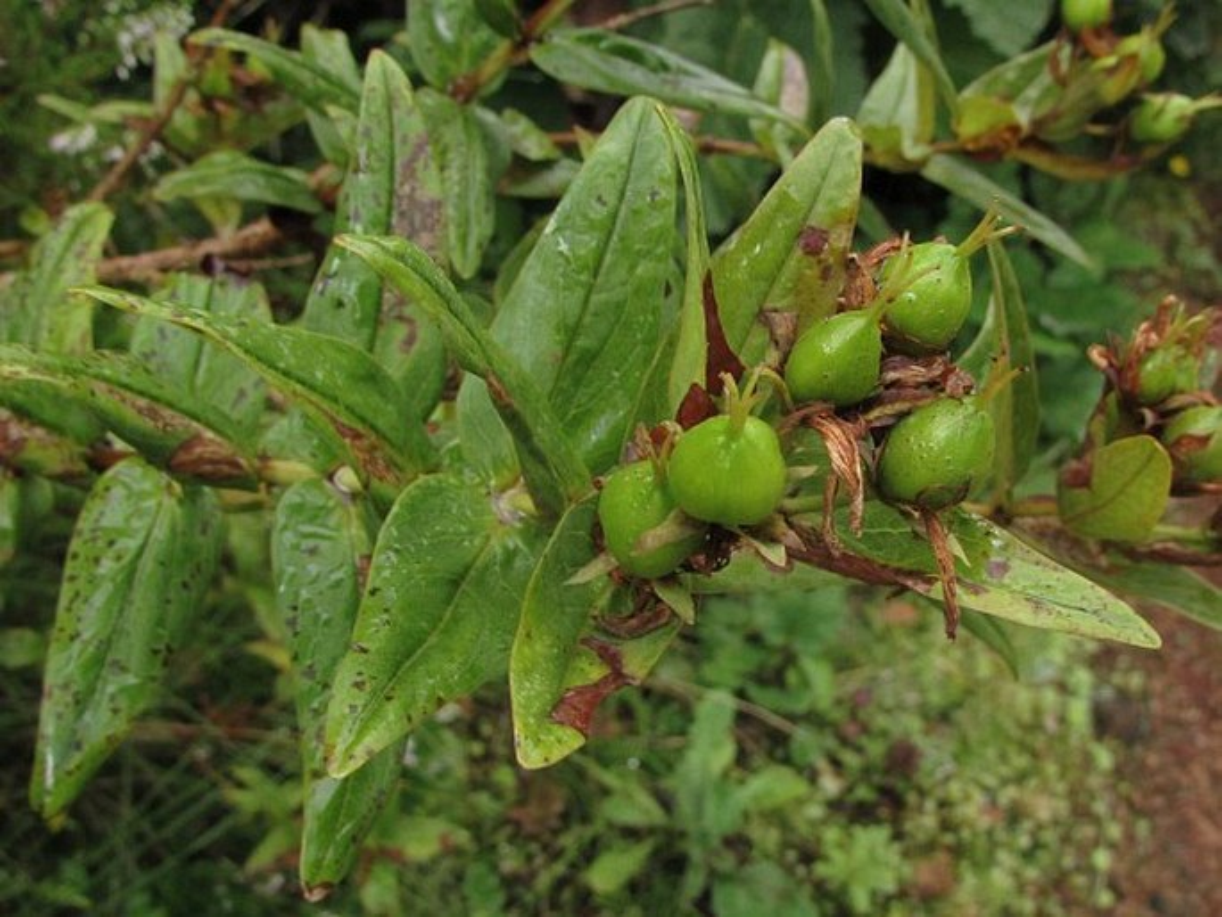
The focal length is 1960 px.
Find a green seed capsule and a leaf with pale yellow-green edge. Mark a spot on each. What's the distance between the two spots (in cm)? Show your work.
Green seed capsule: at (728, 471), depth ≈ 20.5 cm
Leaf with pale yellow-green edge: at (120, 619), depth ≈ 27.8 cm
Gap in the image plane ≈ 8.5 cm
Depth gap = 27.8 - 20.5 = 7.3 cm
Straight-line distance = √(gap in the image plane² + depth gap²) = √(8.5² + 7.3²) = 11.2 cm
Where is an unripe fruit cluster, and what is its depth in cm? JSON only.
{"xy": [833, 380], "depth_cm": 21.1}
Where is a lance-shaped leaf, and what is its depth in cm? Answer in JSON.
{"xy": [318, 648], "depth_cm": 26.0}
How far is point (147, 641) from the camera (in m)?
0.28
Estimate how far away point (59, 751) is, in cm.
27.6
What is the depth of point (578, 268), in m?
0.25
